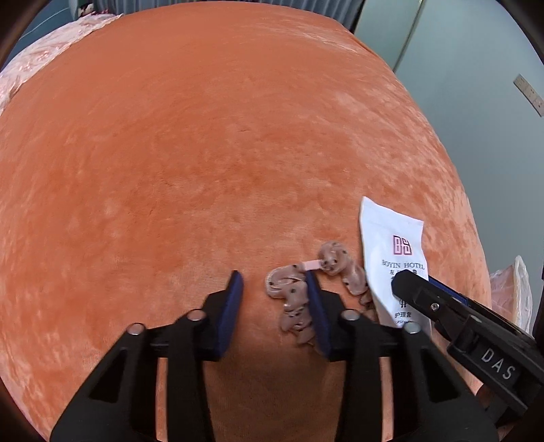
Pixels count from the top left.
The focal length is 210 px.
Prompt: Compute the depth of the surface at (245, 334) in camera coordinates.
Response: About 10.3cm from the camera.

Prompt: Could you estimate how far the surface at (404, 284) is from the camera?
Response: Looks like 10.5cm.

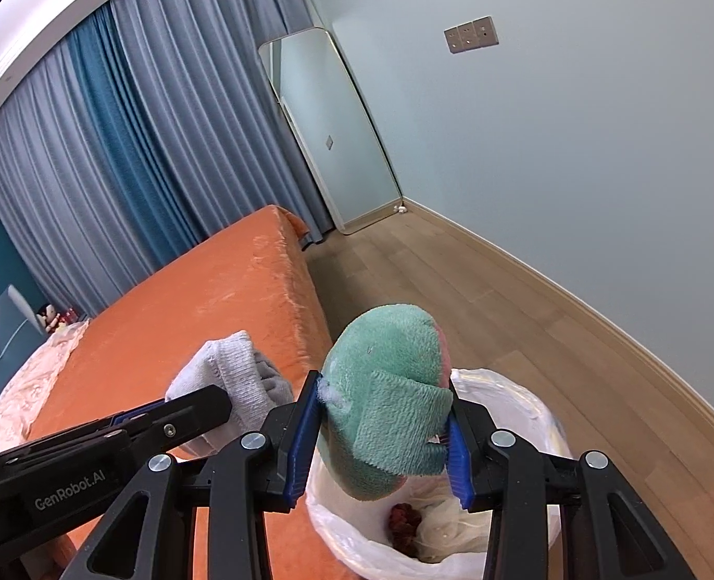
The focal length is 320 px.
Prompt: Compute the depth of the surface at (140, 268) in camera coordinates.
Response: About 187.3cm from the camera.

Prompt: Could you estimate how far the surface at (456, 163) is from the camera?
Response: Looks like 124.0cm.

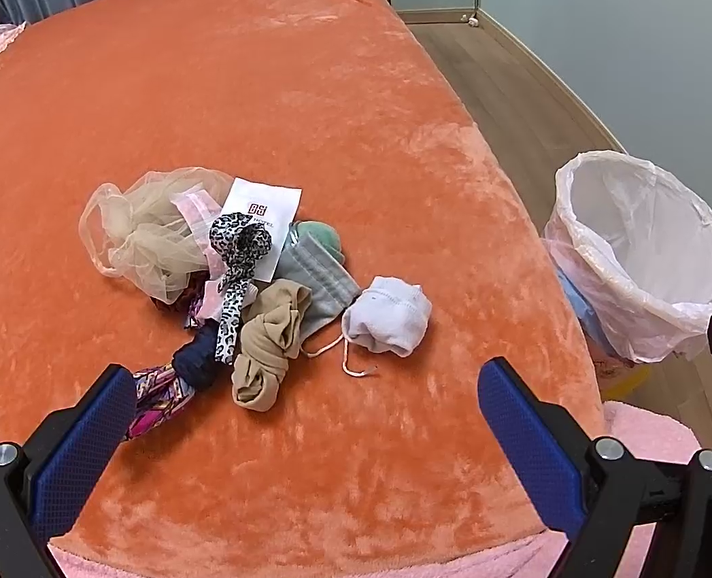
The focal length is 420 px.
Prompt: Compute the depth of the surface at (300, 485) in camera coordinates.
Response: About 27.1cm from the camera.

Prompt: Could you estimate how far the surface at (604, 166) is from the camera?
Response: Looks like 43.0cm.

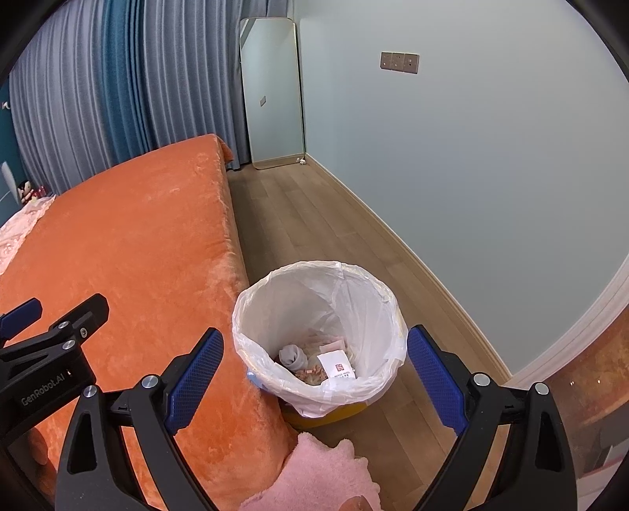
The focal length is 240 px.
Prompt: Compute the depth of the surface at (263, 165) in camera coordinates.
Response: About 197.2cm from the camera.

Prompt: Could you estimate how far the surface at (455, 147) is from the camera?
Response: Looks like 71.0cm.

